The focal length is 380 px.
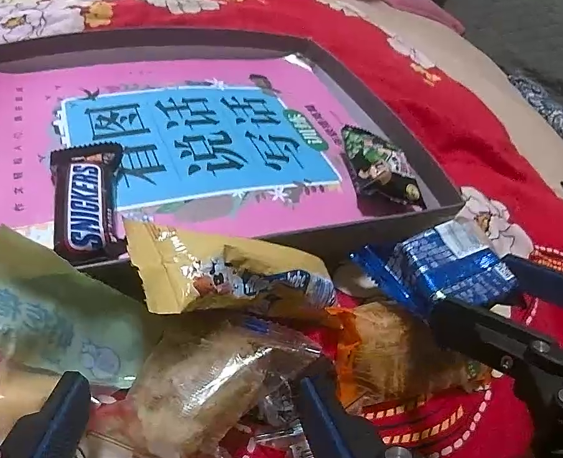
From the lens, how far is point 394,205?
25.8cm

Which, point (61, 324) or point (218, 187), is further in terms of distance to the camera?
point (218, 187)

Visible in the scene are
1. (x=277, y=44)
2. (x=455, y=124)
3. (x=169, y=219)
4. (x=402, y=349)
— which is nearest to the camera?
(x=402, y=349)

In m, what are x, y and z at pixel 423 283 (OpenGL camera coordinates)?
(0.064, -0.022, -0.161)

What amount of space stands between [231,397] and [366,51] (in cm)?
45.6

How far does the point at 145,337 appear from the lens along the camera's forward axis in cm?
14.1

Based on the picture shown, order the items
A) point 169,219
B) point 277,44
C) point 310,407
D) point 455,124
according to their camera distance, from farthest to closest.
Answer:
point 455,124 → point 277,44 → point 169,219 → point 310,407

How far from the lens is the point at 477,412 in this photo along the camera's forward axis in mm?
174

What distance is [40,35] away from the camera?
0.934 feet

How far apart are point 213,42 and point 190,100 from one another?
9.0 centimetres

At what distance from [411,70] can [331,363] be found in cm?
44.7

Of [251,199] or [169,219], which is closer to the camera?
[169,219]

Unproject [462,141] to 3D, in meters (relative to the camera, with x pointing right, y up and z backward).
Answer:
(0.204, 0.100, -0.388)

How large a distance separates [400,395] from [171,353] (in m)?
0.108

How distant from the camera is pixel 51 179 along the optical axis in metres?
0.181

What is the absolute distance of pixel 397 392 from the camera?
0.159 m

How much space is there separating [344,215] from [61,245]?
0.532 feet

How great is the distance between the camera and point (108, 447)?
11.2cm

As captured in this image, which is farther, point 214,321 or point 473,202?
point 473,202

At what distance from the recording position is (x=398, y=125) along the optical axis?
29.3 cm

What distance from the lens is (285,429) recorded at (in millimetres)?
137

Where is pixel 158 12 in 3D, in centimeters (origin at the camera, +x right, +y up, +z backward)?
(-11.5, 23.3, -34.5)

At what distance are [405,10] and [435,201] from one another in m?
1.237
